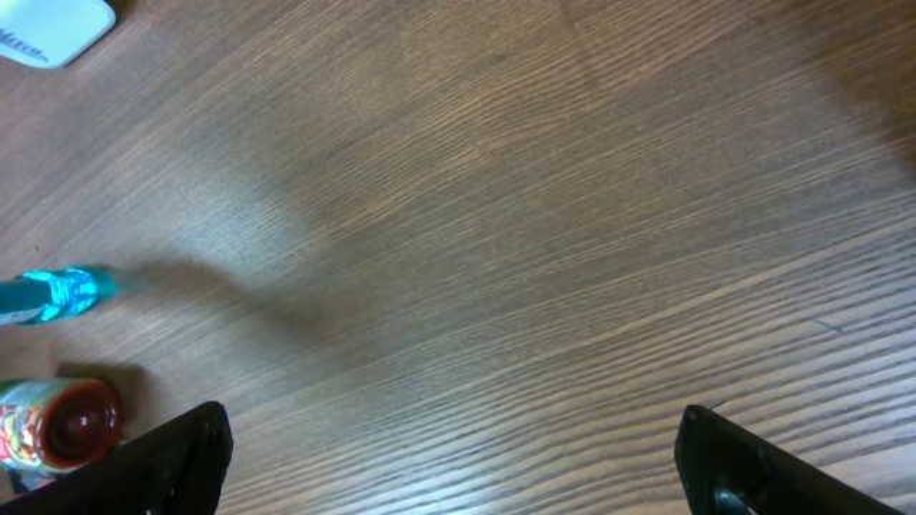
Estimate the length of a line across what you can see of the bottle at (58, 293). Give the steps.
Physical size ~ 3.6 cm
Endpoints: (56, 270), (60, 317)
Size in pixels = sqrt((60 - 56)**2 + (317 - 270)**2) = 47 px
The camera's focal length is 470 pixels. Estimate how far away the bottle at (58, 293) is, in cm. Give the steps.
Depth = focal length * physical size / size in pixels = 470 * 3.6 / 47 = 36.0 cm
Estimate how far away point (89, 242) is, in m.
0.373
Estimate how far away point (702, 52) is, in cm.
24.1
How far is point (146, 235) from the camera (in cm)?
35.6
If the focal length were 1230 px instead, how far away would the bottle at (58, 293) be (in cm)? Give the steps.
Depth = focal length * physical size / size in pixels = 1230 * 3.6 / 47 = 94.2 cm
